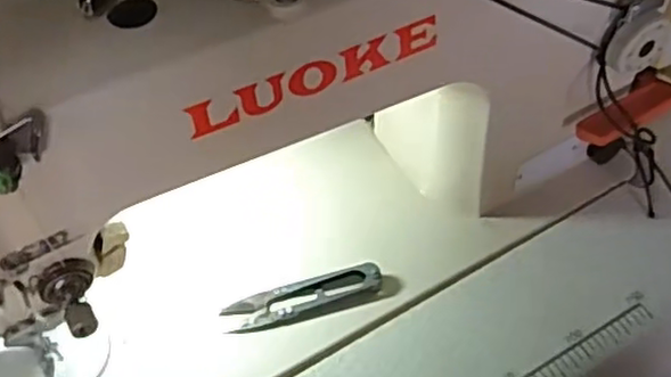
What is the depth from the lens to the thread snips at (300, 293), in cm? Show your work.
Opposite edges: (221, 317), (381, 269)
Actual size across the line of sight ≈ 10.5 cm
Size in pixels = √((381 − 221)² + (317 − 269)²) = 167 px
Focal length ≈ 750 px
Distance = focal length × actual size / size in pixels = 750 × 10.5 / 167 = 47.2 cm
